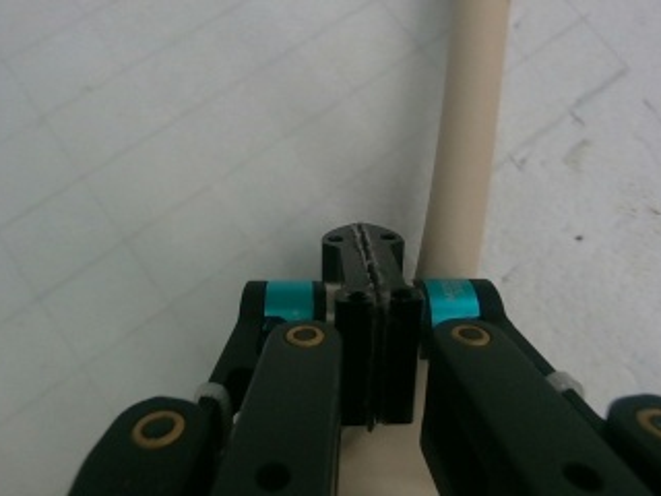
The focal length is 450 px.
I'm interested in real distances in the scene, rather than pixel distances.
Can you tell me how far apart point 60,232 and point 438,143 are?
0.10 m

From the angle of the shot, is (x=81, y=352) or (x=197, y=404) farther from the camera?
(x=81, y=352)

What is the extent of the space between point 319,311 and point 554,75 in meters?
0.10

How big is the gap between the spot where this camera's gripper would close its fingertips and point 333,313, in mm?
37

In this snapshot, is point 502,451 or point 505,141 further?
point 505,141

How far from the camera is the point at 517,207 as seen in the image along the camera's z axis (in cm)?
12.0

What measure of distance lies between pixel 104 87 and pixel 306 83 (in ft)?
0.17

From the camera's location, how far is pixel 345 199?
11.5cm

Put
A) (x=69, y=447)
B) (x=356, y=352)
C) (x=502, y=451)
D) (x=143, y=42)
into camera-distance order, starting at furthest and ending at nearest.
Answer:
(x=143, y=42), (x=69, y=447), (x=356, y=352), (x=502, y=451)

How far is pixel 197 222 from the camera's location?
0.11 metres

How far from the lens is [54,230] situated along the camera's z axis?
0.346 feet

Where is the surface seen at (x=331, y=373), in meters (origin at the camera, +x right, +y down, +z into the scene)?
(0.000, 0.017, 0.061)

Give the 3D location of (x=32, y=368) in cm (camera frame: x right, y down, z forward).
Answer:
(-6.9, 2.8, 10.0)

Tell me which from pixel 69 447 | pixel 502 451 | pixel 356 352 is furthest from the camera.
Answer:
pixel 69 447

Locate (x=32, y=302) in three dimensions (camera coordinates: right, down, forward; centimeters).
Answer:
(-7.0, 1.3, 10.2)

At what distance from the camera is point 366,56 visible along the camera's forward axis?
12.4cm

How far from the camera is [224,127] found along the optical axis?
0.12 meters

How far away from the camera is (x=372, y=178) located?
117mm

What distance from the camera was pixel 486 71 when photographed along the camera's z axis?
12.7 cm

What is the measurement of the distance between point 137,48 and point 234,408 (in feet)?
0.32

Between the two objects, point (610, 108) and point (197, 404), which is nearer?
point (197, 404)

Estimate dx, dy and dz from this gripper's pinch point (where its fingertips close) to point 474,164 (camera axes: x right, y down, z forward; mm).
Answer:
(34, -29, 8)

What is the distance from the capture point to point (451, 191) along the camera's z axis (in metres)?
0.12

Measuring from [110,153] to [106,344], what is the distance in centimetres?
4.7

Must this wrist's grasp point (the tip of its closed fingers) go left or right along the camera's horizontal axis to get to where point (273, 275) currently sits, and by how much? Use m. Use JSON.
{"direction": "left", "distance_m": 0.018}

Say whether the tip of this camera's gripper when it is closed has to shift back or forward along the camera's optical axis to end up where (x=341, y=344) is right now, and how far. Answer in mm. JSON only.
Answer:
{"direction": "back", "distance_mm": 44}
